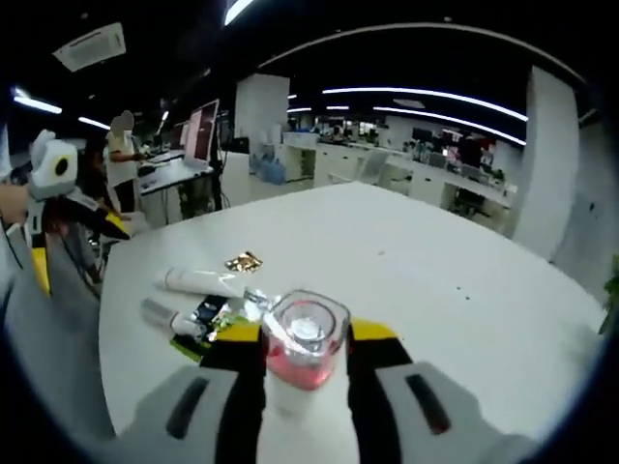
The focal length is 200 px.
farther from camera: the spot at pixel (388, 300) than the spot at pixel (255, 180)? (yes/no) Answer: no
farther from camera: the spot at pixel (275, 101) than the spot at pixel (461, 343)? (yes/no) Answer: yes
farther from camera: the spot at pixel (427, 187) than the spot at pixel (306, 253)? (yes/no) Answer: yes
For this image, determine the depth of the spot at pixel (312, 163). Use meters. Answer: ~3.78 m
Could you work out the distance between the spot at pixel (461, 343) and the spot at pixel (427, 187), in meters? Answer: ~2.04 m
